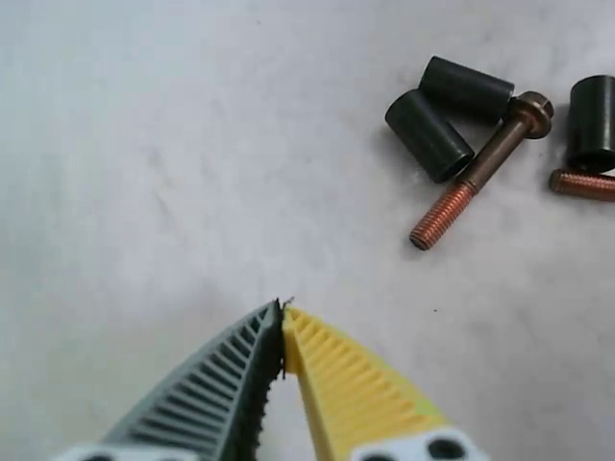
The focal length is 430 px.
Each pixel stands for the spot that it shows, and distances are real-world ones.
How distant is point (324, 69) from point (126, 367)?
0.146 meters

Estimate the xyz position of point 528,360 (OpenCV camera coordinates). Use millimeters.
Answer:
(74, 43, 147)

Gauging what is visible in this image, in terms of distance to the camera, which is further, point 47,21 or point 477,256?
point 47,21

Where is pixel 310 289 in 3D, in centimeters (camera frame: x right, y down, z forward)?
(0.1, 2.1, 16.3)

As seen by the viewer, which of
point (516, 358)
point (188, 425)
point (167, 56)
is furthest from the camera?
point (167, 56)

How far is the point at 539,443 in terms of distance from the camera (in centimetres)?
14.0

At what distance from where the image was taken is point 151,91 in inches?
7.80

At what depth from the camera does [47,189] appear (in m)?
0.189

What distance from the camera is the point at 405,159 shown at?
0.576ft

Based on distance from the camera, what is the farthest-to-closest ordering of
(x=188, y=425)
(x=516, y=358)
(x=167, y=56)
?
(x=167, y=56), (x=516, y=358), (x=188, y=425)

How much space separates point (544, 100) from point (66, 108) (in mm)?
206

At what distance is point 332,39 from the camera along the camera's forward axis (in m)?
0.196

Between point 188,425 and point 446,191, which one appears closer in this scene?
point 188,425

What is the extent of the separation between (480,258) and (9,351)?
18.3 cm

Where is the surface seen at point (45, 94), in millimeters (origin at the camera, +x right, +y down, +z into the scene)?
(-125, -66, 207)

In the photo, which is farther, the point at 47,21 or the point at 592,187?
the point at 47,21

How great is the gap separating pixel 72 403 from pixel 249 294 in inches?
2.99

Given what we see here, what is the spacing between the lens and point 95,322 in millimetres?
168

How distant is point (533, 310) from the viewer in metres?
0.152

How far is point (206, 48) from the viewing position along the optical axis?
204 mm

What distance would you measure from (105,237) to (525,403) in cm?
16.7

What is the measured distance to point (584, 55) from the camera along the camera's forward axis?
180mm

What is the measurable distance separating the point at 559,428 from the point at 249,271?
0.118 m
